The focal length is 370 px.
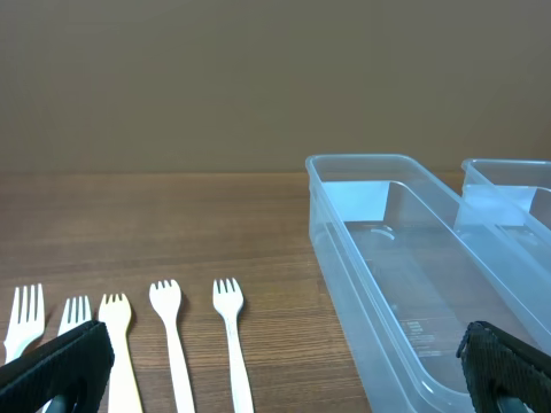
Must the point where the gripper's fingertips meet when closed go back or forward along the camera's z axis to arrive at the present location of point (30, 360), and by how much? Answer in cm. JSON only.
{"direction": "back", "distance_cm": 2.3}

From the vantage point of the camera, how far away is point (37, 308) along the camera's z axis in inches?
13.72

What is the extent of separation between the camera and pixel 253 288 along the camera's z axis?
0.380m

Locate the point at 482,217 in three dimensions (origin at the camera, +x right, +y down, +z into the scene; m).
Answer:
(0.192, 0.010, 0.336)

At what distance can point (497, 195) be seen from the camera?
43.5 centimetres

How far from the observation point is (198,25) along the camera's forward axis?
0.518m

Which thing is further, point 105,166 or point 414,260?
point 105,166

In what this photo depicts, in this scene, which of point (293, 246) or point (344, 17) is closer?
point (293, 246)

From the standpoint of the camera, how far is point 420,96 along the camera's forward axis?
59.6 centimetres

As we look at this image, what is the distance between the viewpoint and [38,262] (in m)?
0.409

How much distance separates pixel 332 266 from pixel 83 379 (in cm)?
29.3

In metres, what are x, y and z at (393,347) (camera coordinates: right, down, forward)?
(0.065, 0.077, 0.200)

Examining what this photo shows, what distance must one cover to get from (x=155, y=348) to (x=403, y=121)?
20.01 inches

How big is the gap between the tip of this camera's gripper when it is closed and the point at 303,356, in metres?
0.232

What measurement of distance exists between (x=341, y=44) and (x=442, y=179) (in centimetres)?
28.8

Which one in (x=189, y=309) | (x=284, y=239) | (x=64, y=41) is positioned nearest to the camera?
(x=189, y=309)

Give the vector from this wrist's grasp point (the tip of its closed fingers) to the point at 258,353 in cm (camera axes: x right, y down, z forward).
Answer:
(-1.6, 8.8, 21.3)

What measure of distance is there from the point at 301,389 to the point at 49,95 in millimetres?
532

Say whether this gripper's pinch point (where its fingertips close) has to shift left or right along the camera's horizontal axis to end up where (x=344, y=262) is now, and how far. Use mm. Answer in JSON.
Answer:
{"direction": "right", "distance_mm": 52}

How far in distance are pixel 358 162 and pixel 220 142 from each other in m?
0.259

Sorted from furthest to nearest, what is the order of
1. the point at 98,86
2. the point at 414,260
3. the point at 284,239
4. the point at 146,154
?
the point at 146,154
the point at 98,86
the point at 284,239
the point at 414,260

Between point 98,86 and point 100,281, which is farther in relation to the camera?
point 98,86

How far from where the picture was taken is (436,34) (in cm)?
54.7

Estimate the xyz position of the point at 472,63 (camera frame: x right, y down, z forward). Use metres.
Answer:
(0.312, -0.226, 0.574)

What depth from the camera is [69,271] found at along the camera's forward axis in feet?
1.300

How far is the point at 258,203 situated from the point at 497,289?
1.048 feet

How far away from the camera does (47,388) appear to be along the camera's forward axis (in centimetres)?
7.3
